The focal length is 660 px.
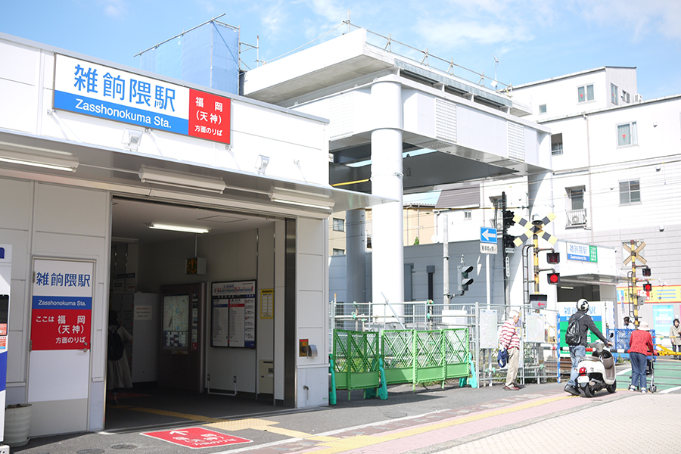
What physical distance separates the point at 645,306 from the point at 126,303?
90.0 ft

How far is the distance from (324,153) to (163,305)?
6.35 metres

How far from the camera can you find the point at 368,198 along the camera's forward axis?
37.3ft

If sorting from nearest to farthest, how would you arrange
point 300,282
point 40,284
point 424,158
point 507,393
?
point 40,284 → point 300,282 → point 507,393 → point 424,158

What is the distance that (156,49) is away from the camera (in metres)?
29.1

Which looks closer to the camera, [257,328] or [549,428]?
[549,428]

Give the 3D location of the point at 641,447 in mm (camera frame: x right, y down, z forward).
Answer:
(3754, 2753, 8242)

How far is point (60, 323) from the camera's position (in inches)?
363

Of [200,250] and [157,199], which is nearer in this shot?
[157,199]

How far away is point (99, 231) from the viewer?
980 cm

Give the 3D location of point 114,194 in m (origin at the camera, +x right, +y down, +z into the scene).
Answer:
(-3.46, -0.50, 10.10)

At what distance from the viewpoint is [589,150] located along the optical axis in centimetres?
3950

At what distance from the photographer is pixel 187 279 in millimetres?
15812

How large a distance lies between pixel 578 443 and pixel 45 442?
6.94 metres

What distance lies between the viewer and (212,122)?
35.7 ft

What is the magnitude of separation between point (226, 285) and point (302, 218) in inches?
120

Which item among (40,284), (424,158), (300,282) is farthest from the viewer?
(424,158)

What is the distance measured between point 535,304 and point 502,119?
9669 millimetres

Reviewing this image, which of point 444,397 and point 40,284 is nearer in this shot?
point 40,284

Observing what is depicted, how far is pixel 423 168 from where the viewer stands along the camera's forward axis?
30.7 meters

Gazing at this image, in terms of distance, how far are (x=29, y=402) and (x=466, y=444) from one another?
584 cm

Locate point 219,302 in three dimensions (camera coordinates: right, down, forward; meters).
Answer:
(-2.70, 1.67, 14.66)

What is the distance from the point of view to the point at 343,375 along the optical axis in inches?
515
